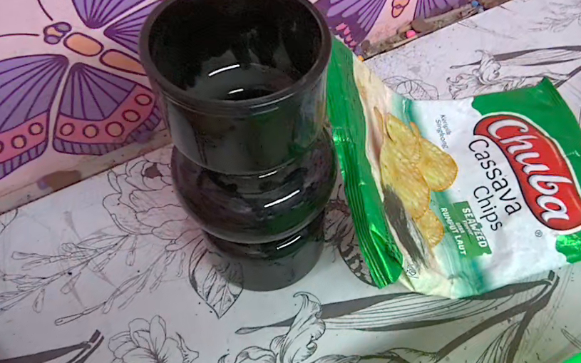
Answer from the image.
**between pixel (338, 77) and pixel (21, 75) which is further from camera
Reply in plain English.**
Pixel (21, 75) is the more distant one.

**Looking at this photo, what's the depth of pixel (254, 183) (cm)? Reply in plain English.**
Somewhere near 27.1 cm.

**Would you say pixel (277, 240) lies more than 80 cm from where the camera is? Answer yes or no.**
no

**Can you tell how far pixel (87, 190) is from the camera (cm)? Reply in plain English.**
42.3 cm from the camera.

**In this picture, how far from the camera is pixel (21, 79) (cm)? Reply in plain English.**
Around 39.6 cm.

